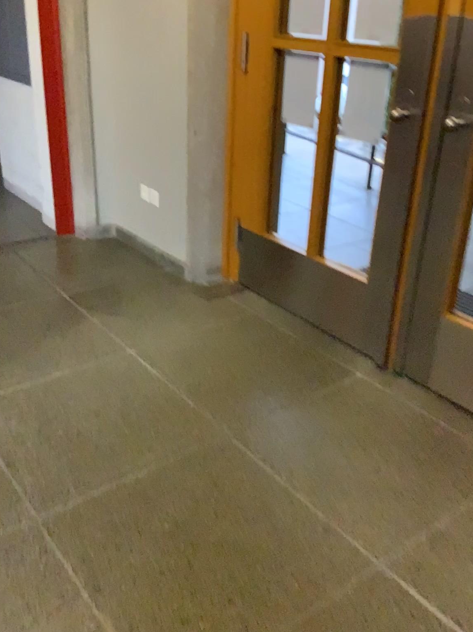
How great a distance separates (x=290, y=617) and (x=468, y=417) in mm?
1124

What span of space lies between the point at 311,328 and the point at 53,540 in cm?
157

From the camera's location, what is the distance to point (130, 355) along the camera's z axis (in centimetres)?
273

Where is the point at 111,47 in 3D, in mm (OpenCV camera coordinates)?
(-700, -1501, 3595)

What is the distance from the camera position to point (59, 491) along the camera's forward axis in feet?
6.57

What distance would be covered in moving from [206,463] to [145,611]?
57 centimetres

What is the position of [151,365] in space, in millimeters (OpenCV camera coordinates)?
(-344, 197, 2673)

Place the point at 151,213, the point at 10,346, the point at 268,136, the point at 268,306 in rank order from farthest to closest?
the point at 151,213, the point at 268,306, the point at 268,136, the point at 10,346

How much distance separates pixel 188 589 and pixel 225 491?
0.37 m

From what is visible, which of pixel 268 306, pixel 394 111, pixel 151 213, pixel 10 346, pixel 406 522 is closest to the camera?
pixel 406 522

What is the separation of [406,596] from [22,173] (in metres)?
3.88

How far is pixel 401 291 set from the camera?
256 cm

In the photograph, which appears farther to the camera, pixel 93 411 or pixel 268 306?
pixel 268 306

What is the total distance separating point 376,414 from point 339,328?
0.56 meters

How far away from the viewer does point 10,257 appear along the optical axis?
366 cm

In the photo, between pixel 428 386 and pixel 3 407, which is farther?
pixel 428 386

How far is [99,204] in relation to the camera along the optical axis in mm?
3988

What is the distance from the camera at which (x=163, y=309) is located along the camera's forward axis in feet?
10.4

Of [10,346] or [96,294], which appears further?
[96,294]

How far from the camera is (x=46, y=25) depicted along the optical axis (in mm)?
3516

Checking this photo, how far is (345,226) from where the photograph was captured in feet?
13.8

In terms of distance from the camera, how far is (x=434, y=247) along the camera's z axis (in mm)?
2353

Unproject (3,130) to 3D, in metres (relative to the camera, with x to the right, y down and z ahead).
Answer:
(-1.71, -1.36, 4.74)
